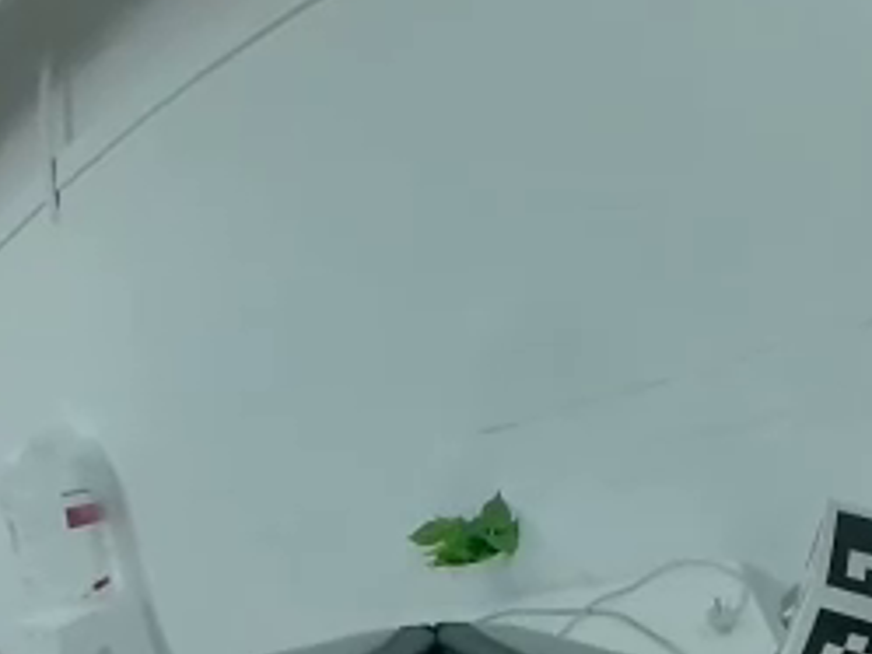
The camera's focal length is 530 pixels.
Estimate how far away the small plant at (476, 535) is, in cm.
94.8
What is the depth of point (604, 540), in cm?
89.1
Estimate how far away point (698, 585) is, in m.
0.719
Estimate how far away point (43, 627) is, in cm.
111.6
